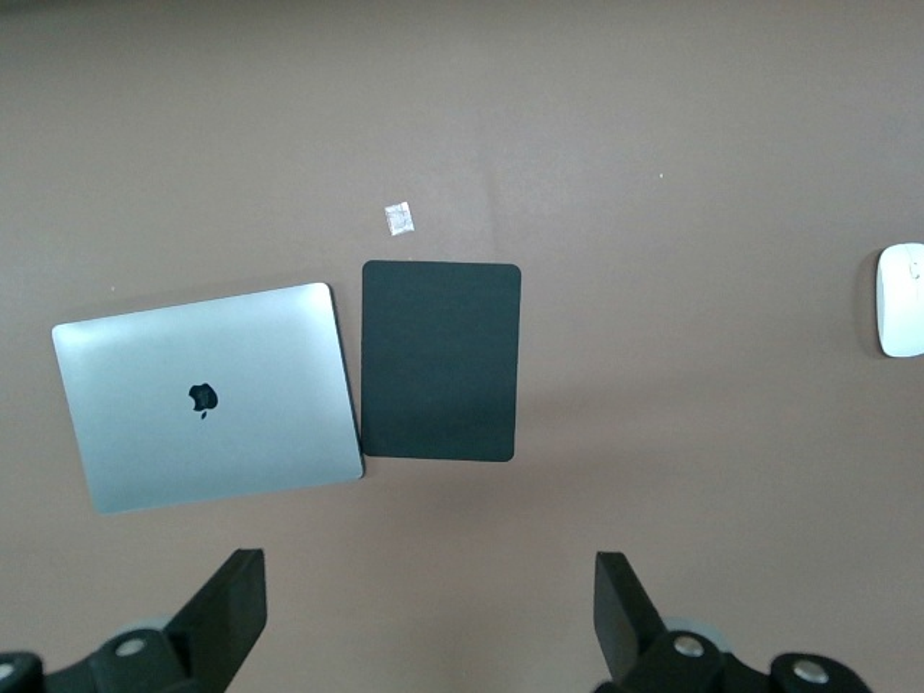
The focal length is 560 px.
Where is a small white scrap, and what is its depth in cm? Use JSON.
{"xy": [400, 217], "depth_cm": 56.9}
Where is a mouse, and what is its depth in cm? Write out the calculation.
Location: (903, 299)
Edges: (898, 244), (898, 358)
Size in pixels = 358 − 244 = 114 px
True size ≈ 11.3 cm
Distance from the camera = focal length × true size ÷ size in pixels = 560 × 11.3 ÷ 114 = 55.5 cm
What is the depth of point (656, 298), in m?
0.57
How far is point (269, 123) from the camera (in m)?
0.56
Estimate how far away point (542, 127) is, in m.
0.55
